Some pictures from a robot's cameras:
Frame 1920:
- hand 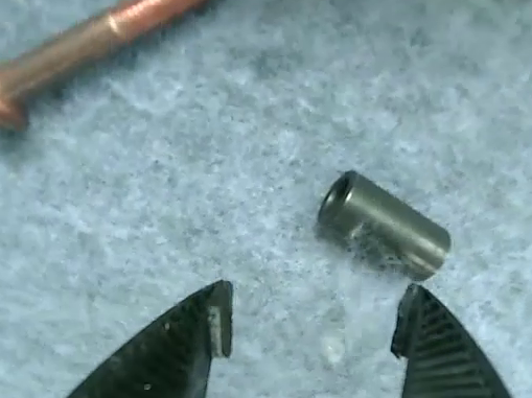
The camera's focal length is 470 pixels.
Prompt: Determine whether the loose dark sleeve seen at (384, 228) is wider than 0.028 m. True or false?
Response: False

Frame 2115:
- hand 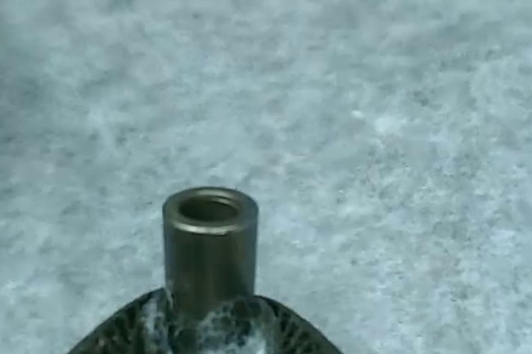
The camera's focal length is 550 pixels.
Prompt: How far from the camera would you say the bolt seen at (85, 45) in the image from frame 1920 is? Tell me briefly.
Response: 0.115 m or so.

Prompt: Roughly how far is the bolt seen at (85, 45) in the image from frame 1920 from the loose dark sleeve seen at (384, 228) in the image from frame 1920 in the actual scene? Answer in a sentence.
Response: My estimate is 0.090 m.

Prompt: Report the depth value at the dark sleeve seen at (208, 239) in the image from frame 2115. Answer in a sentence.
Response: Its depth is about 0.098 m.

